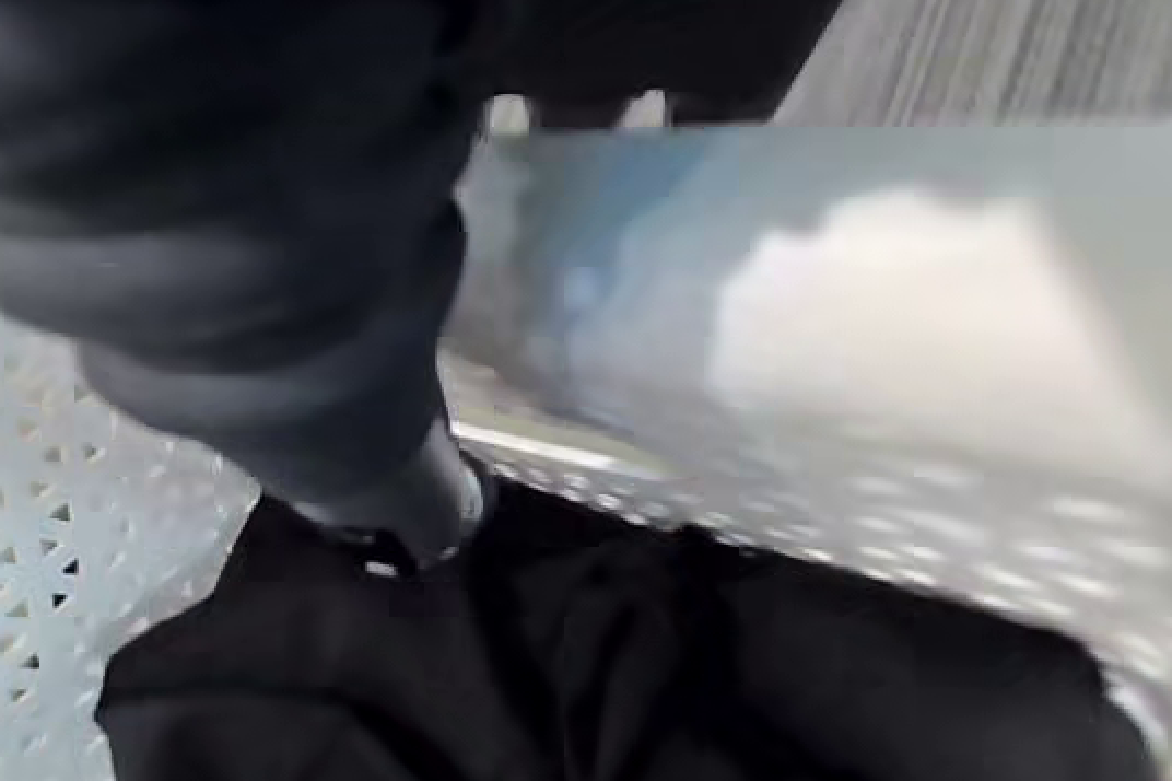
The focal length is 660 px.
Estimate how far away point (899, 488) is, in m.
0.076
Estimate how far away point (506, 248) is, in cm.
8.5
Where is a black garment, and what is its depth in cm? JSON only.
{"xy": [595, 709], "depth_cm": 12.3}
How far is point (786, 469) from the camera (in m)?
0.086
